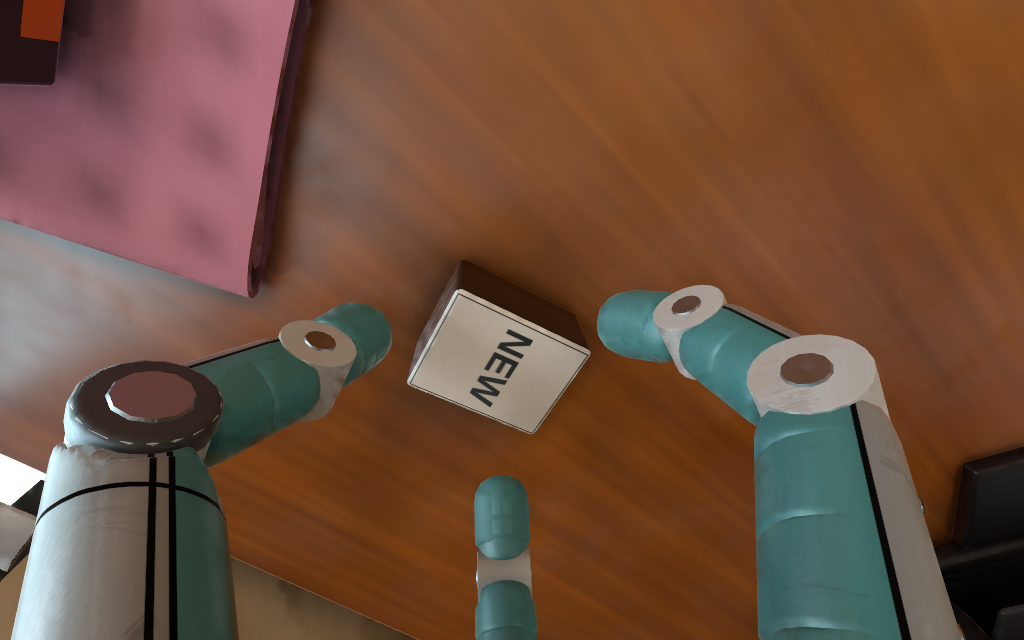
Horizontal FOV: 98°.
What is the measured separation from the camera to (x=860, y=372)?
0.066 meters

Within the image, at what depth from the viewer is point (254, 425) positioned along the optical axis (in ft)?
0.255

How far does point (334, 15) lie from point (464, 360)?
0.108 metres

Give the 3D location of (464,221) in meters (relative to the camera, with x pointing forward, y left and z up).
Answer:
(0.156, 0.017, 0.034)

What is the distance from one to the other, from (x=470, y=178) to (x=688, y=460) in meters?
0.162

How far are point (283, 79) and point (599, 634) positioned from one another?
319 millimetres

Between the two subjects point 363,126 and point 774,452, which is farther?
point 363,126

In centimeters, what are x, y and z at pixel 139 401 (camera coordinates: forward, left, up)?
(6.3, 5.3, -1.2)

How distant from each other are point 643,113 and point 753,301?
0.280 ft

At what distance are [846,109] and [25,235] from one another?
0.276m

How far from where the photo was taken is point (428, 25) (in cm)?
13.0

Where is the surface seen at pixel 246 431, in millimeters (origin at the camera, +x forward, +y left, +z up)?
(76, 45, -19)

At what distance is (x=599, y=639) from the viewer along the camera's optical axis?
272 millimetres

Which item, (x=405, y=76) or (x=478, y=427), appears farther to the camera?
(x=478, y=427)

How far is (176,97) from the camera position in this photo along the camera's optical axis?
124 millimetres

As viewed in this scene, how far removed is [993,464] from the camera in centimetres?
21.5

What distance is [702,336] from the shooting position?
0.301ft

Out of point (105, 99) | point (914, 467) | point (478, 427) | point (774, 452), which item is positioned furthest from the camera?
point (914, 467)

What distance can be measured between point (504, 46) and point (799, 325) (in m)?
0.153

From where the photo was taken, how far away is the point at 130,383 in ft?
0.213

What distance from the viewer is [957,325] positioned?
186 mm

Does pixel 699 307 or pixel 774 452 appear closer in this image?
pixel 774 452

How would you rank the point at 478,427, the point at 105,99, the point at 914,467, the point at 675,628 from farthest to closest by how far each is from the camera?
the point at 675,628
the point at 914,467
the point at 478,427
the point at 105,99
